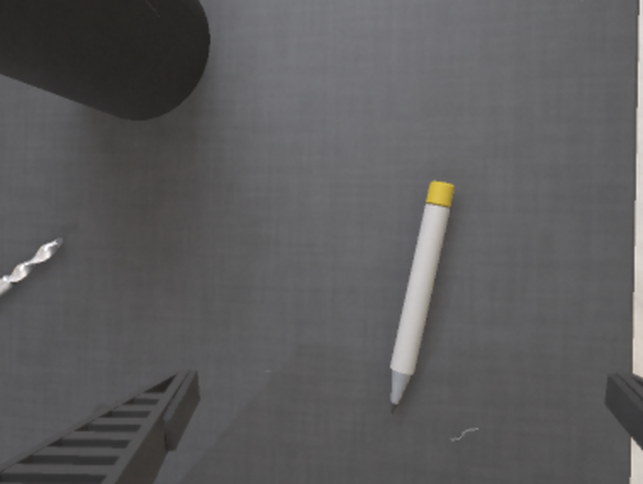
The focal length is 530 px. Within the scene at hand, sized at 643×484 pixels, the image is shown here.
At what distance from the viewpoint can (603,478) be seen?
220mm

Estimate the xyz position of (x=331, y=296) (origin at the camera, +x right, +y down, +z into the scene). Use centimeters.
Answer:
(0.5, 2.4, 24.2)

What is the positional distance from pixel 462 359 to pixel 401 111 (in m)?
0.112

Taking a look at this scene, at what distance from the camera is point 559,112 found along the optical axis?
0.220 m

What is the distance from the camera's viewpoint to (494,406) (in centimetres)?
22.8

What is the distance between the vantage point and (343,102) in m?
0.239

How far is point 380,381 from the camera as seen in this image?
23.8 cm

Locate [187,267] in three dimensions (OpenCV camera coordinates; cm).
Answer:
(-6.5, 1.2, 25.6)

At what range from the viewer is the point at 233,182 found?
0.250 meters

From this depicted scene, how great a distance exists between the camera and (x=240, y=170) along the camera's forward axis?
0.250m

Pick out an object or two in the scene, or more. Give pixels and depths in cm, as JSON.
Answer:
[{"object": "pen", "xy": [419, 287], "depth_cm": 22.3}]

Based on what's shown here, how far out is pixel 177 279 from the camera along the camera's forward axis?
0.844ft
